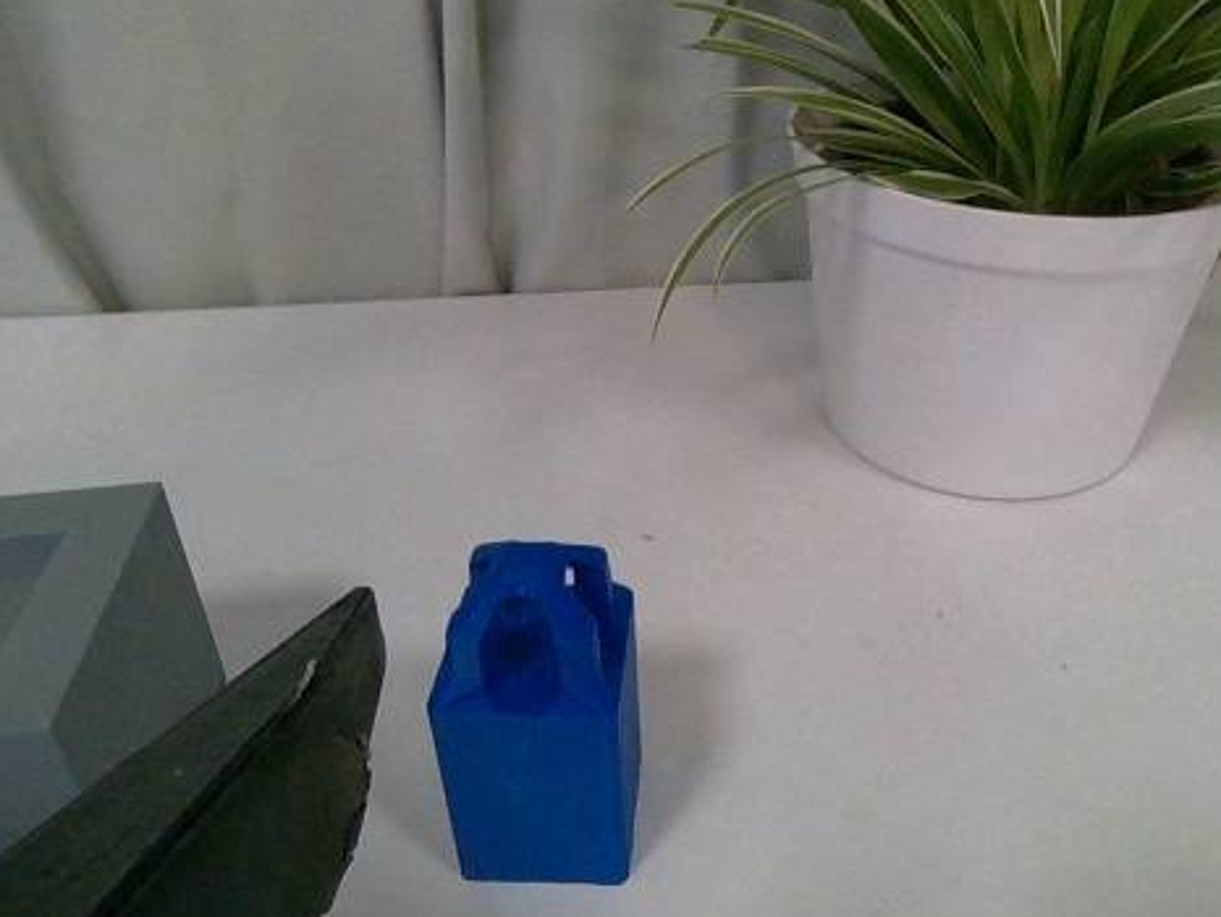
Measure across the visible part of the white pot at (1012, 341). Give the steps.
Real size ≈ 14.3 cm
Edges: (815, 332), (1176, 348)
Apparent size = √((1176 − 815)² + (348 − 332)²) = 361 px
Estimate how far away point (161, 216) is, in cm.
55.4
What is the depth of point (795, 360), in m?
0.529
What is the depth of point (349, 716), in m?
0.090
